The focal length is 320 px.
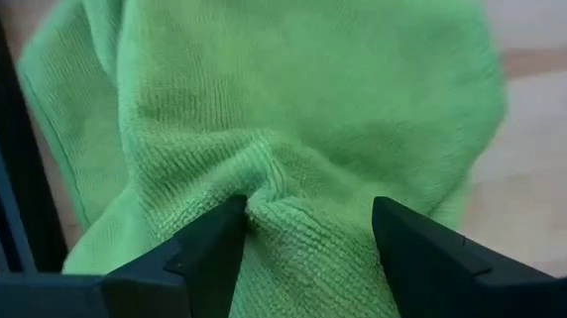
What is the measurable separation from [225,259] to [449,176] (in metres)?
0.099

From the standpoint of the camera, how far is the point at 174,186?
10.7 cm

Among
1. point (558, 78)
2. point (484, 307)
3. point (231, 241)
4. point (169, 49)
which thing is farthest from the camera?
point (558, 78)

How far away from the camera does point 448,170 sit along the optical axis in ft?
0.429

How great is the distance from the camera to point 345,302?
0.308 ft

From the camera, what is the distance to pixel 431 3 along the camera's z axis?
0.432ft

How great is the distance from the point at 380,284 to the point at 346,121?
6.6cm

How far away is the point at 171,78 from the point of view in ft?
0.374

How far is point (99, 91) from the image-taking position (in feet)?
0.479

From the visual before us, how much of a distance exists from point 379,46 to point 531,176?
3.76 inches

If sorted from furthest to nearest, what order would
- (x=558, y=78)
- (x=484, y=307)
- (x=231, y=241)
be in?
(x=558, y=78) → (x=231, y=241) → (x=484, y=307)

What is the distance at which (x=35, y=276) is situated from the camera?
3.6cm

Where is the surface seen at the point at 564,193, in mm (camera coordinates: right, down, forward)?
(132, 16, 149)

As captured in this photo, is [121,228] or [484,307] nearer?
[484,307]

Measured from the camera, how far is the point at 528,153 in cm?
14.7

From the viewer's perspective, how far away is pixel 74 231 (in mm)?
163

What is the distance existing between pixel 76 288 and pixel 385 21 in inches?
5.48

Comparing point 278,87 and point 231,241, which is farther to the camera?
point 278,87

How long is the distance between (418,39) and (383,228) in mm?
85

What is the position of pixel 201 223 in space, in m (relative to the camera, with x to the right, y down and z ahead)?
(-0.021, 0.016, 0.081)

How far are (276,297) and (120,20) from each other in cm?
12.1

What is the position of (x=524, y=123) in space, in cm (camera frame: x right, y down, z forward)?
(11.1, -1.6, 14.6)

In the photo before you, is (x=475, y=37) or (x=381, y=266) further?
(x=475, y=37)
